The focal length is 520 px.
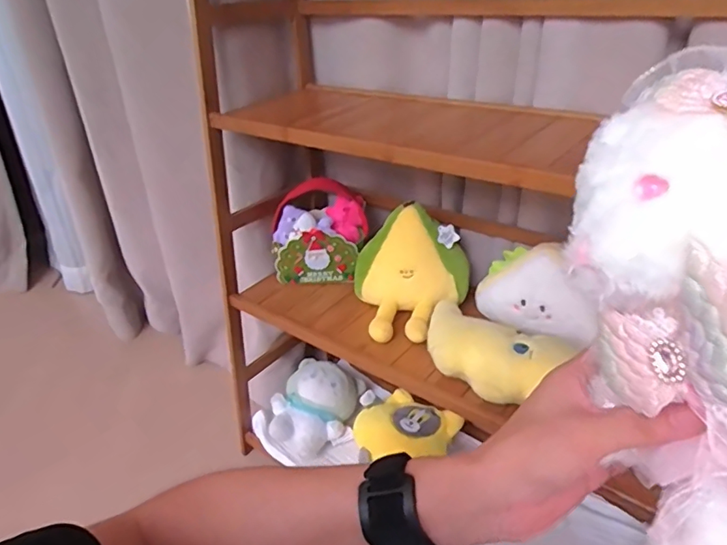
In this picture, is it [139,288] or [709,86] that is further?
[139,288]

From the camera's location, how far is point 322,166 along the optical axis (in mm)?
1052

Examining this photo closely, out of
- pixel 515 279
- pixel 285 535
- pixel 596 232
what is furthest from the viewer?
pixel 515 279

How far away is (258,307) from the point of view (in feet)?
3.214

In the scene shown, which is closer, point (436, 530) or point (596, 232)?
point (596, 232)

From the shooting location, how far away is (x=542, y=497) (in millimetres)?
285

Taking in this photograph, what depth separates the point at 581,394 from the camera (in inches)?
11.83

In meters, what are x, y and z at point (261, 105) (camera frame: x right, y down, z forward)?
(-0.185, -0.301, 0.936)

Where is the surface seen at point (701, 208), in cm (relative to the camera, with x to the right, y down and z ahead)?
(14.6, -2.8, 22.7)

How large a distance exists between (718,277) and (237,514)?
31.0 cm

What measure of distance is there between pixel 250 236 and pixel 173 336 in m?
0.666

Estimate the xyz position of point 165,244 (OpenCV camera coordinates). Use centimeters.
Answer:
(-52.4, -7.5, 136.6)

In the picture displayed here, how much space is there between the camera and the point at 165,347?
5.029ft

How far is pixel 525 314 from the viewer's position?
2.620 feet

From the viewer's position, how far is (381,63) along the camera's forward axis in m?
0.895

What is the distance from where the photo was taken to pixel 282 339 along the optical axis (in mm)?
1156

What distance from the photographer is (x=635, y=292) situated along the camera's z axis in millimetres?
244

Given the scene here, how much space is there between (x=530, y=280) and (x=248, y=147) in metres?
0.533

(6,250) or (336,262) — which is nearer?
(336,262)

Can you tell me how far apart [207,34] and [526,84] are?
0.511 meters

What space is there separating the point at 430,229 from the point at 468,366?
0.242 metres

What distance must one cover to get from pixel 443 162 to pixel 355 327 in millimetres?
376

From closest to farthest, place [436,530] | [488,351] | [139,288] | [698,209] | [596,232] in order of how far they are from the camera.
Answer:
1. [698,209]
2. [596,232]
3. [436,530]
4. [488,351]
5. [139,288]
